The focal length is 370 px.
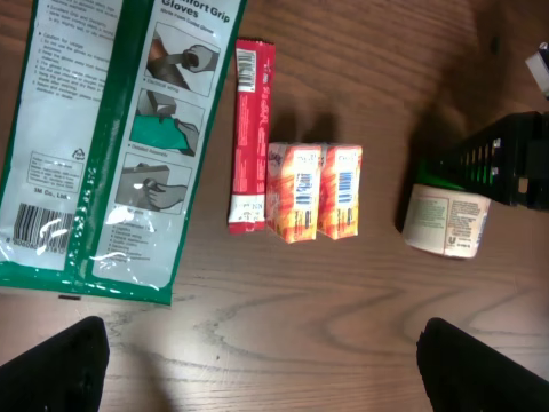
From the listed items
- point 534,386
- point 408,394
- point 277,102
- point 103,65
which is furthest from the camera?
point 408,394

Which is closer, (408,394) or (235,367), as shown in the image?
(235,367)

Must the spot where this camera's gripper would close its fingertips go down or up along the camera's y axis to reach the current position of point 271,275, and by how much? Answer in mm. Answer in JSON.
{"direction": "down", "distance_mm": 31}

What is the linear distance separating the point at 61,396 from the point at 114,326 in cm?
25.6

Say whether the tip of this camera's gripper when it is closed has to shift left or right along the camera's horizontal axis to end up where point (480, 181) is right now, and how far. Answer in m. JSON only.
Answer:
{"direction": "right", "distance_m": 0.164}

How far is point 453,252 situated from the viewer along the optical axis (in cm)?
32.8

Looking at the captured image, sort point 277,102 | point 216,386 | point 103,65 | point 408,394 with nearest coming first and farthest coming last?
1. point 103,65
2. point 277,102
3. point 216,386
4. point 408,394

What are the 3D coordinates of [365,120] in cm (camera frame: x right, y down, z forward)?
(8.4, -7.9, 34.7)

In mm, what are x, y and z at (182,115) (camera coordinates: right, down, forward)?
(-70, -68, 277)

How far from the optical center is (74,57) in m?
0.247

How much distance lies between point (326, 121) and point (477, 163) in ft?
0.414

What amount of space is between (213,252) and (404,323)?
0.233 metres

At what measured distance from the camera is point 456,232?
32.5 centimetres

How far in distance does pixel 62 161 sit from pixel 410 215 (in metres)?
0.300

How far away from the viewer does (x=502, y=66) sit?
38.7 centimetres

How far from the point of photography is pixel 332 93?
331mm

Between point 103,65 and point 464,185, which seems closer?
point 103,65

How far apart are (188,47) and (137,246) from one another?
0.507 ft

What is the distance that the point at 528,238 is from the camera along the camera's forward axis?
0.451 metres

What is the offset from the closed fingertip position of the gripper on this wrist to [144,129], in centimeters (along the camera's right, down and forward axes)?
(-9.1, -9.0, 17.3)

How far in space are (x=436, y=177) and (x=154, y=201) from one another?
0.243 metres

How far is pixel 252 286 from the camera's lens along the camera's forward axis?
34.2cm

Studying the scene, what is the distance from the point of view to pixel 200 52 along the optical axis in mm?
275

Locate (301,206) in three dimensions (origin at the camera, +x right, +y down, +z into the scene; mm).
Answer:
(20, 0, 284)

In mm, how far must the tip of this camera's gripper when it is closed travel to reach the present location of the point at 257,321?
268

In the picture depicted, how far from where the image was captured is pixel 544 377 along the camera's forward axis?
1.686ft

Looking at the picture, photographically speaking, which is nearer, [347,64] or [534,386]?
[534,386]
